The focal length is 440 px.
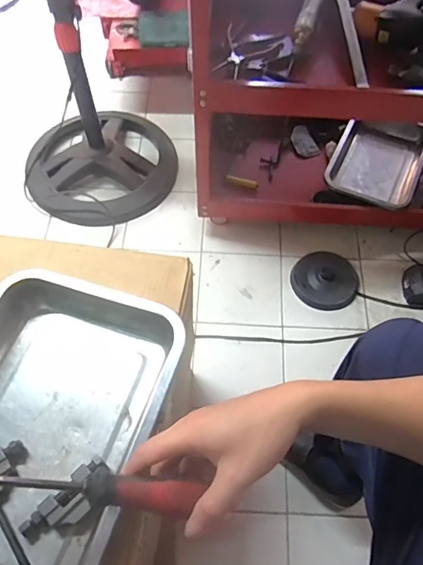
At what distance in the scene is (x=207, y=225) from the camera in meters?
1.140

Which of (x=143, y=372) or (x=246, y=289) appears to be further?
(x=246, y=289)

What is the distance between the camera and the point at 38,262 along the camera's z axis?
54.8 cm

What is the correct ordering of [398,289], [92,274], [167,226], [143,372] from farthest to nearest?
1. [167,226]
2. [398,289]
3. [92,274]
4. [143,372]

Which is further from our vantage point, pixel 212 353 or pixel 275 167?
pixel 275 167

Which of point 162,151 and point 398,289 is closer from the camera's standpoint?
point 398,289

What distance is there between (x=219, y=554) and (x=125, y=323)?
1.707ft

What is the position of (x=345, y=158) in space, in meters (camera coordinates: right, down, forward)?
(0.349, -0.317, 1.177)

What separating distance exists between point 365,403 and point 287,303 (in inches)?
27.10

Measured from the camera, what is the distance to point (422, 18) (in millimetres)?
861

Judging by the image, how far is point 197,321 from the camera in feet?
3.298

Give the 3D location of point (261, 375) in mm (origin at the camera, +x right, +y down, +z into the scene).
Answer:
(108, 204, 940)

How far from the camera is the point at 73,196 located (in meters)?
1.146

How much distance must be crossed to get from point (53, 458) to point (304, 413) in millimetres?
253

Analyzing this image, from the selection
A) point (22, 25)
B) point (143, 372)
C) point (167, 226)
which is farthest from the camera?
point (22, 25)

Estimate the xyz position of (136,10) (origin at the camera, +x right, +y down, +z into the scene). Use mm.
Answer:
(-205, -746, 1310)

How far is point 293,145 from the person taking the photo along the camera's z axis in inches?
47.05

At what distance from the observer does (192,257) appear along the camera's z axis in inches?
43.31

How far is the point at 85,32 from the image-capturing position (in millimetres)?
1317

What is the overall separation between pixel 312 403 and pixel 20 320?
0.328 meters

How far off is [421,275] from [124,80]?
103.1 cm

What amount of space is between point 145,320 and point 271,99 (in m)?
0.614

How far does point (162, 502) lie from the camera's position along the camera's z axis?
12.40 inches
